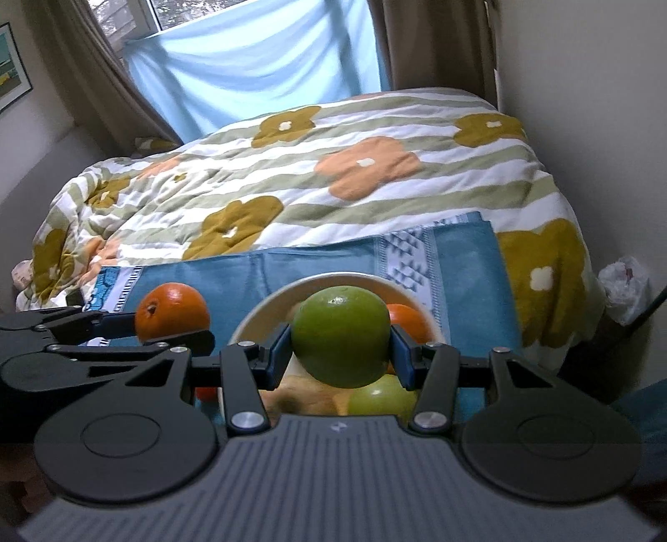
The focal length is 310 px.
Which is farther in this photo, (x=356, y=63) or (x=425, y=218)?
(x=356, y=63)

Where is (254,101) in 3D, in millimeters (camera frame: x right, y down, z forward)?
(-424, -796, 1425)

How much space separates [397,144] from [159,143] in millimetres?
1370

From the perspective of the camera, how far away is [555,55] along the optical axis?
58.9 cm

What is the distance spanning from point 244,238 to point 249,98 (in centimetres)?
104.6

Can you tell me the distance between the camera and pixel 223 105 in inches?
56.51

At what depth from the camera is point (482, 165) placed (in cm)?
68.5

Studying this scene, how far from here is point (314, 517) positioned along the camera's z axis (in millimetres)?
33

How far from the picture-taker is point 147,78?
1266mm

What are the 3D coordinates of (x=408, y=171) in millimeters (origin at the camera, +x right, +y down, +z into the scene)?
(182, -216, 759)

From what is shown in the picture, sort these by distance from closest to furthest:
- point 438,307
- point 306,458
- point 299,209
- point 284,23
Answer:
1. point 306,458
2. point 438,307
3. point 299,209
4. point 284,23

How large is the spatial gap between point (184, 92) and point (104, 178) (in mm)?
622

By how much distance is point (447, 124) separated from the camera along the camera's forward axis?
875 millimetres

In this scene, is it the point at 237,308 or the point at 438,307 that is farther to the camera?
the point at 237,308

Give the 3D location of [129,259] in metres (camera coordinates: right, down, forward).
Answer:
(-0.661, 0.012, 0.834)

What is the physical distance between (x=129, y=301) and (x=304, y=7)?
1.394m

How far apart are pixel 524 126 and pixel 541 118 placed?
15.4 cm

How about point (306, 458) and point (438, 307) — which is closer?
point (306, 458)

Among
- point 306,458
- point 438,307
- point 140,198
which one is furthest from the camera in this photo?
point 140,198

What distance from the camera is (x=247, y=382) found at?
7.4 cm

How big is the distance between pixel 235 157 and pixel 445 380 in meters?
1.141

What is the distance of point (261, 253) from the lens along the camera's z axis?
404mm

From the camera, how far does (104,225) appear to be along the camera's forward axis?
3.162 feet
